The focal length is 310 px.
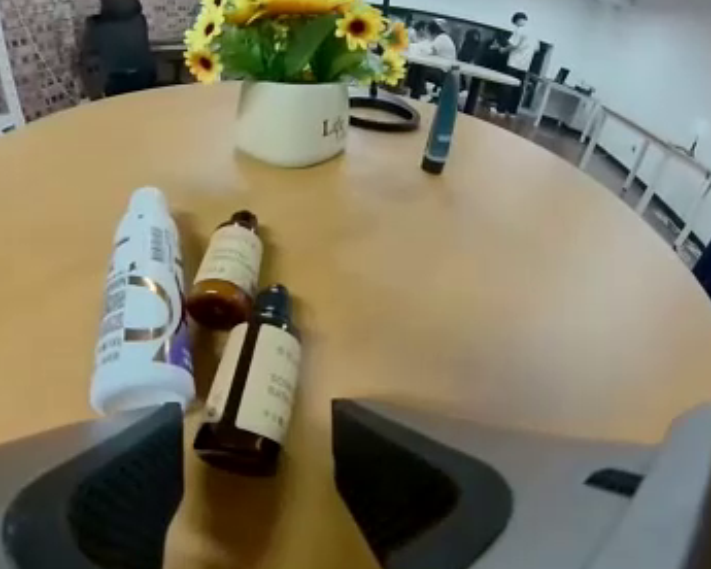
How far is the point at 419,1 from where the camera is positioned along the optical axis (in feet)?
12.97

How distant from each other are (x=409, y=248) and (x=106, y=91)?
89.58 inches

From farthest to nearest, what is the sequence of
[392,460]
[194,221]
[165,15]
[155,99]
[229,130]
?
[165,15]
[155,99]
[229,130]
[194,221]
[392,460]

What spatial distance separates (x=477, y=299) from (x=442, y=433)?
143 mm

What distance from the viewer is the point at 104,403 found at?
84 millimetres

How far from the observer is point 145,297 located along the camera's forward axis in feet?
0.34

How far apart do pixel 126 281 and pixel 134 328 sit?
27mm

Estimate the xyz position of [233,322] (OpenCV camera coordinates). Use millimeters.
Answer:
(-54, 19, 136)

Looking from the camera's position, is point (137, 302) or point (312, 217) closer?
point (137, 302)

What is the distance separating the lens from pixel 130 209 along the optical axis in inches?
5.67

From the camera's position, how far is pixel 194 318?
0.13m

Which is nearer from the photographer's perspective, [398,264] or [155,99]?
[398,264]

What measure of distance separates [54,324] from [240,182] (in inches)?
7.30

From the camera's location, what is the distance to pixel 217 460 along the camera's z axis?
0.304ft

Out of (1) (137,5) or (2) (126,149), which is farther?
(1) (137,5)

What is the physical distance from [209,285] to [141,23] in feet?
8.29

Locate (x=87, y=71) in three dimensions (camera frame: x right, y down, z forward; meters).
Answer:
(-1.777, -1.513, 1.315)

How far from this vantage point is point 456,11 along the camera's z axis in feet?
13.09

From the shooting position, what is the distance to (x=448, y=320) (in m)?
0.19

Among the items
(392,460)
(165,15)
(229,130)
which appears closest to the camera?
(392,460)

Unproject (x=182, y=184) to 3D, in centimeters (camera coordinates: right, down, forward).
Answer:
(-14.4, -8.5, 22.7)

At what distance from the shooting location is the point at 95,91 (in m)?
1.46

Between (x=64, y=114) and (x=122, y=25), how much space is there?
1.90m
